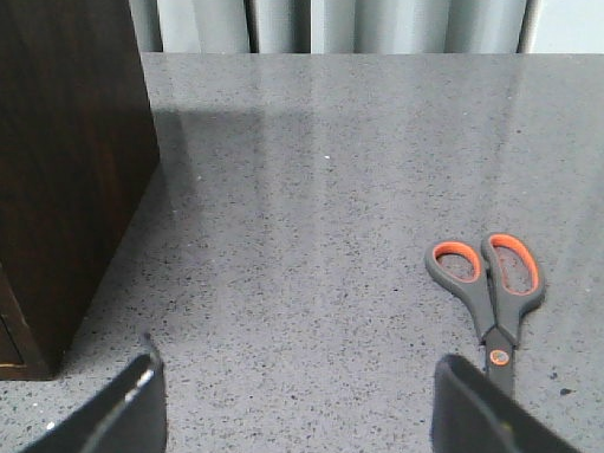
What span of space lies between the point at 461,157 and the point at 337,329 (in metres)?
0.235

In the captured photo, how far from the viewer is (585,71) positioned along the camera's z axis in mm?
650

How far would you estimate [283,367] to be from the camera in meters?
0.347

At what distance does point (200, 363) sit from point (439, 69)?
46.9 centimetres

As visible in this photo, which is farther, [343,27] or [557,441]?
[343,27]

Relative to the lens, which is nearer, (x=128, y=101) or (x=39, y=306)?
(x=39, y=306)

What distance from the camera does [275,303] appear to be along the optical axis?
389 millimetres

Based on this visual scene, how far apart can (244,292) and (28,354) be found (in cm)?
13.6

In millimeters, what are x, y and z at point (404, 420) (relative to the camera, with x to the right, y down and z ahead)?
(56, 106, 316)

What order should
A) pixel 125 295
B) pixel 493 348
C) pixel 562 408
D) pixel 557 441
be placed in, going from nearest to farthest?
pixel 557 441, pixel 562 408, pixel 493 348, pixel 125 295

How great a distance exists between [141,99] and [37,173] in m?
0.180

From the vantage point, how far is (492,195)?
47.7 cm

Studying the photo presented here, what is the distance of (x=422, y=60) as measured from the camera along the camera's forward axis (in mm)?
689

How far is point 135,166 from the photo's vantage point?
0.469 meters

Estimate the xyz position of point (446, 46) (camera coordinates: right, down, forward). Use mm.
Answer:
(184, -229, 743)

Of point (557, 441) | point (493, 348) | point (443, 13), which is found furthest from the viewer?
point (443, 13)

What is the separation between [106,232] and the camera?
0.414m

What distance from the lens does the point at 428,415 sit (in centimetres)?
31.8

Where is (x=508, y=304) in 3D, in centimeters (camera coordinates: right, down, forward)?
(13.2, 5.0, 36.8)

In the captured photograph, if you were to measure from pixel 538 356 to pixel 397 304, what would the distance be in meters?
0.090

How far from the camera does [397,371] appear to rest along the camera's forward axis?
0.342 metres

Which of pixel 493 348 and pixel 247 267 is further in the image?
pixel 247 267

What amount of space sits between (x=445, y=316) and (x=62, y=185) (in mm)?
250
